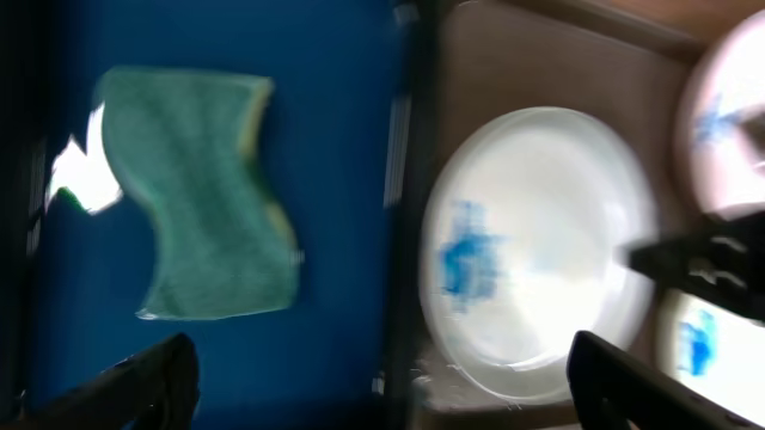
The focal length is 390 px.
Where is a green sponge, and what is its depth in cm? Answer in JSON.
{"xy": [182, 114], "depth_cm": 16.9}
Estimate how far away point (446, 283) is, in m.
0.246
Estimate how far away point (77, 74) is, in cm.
18.0
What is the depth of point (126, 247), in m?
0.189
